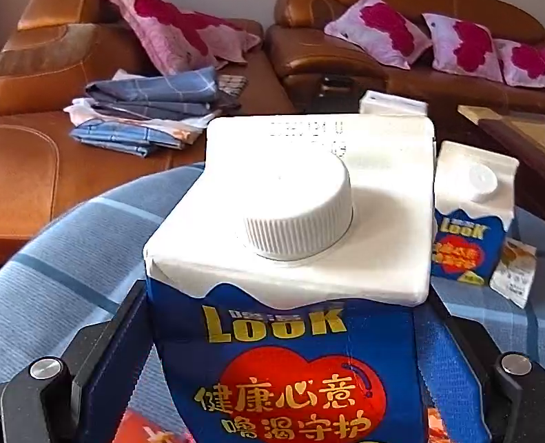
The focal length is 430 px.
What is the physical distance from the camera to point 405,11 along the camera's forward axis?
2161 mm

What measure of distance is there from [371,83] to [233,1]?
3.766 feet

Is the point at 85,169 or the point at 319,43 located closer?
the point at 85,169

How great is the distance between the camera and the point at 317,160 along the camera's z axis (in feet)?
0.33

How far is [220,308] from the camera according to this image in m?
0.10

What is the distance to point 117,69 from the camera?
124.6 cm

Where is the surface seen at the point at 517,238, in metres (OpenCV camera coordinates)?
(0.250, 0.023, 0.385)

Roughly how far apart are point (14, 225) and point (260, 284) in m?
0.90

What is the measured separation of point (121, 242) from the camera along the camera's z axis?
1.109ft

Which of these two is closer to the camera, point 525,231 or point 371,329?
point 371,329

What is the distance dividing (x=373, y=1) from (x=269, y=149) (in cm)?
236.2

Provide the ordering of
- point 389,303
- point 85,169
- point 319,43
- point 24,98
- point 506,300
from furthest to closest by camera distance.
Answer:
point 319,43 > point 24,98 > point 85,169 > point 506,300 > point 389,303

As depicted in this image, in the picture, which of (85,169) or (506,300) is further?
(85,169)

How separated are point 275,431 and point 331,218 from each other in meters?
0.06

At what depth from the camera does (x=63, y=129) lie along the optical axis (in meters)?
0.98

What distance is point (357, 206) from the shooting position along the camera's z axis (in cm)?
10.0

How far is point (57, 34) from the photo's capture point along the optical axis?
1.13m

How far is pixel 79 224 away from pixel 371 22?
6.733ft

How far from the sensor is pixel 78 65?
1.10 meters

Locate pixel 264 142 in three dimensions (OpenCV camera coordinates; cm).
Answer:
(-0.2, -2.2, 11.7)

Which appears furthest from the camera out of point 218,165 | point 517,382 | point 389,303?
point 218,165

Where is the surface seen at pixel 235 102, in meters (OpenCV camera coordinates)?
(-0.103, -0.331, 1.151)

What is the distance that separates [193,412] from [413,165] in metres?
0.09
